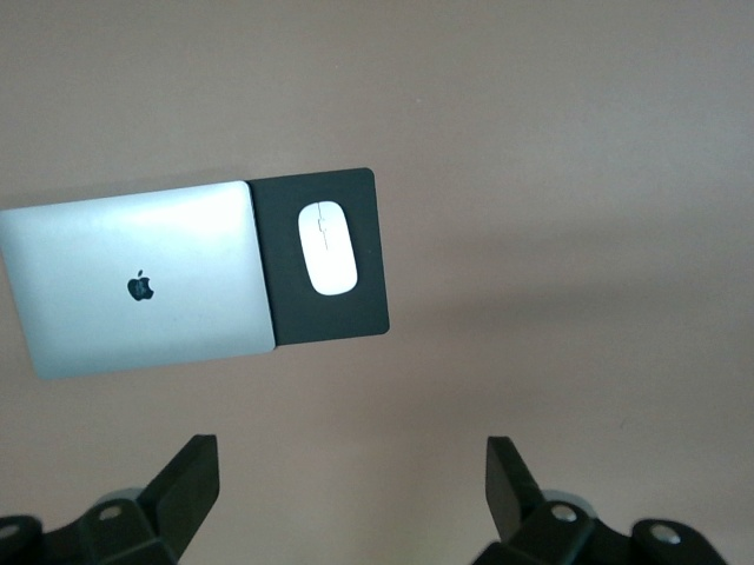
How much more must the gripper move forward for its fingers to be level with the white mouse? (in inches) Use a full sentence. For the fingertips to be even with the white mouse, the arm must advance 15.4 in.
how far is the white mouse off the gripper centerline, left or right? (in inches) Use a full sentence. Relative to the jaws, the side-to-side position of the white mouse is 2.3 in to the left.
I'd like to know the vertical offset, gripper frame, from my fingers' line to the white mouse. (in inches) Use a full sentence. On the wrist cam picture, the white mouse is away from where the fingers aim, vertically, by 3.9 in up.
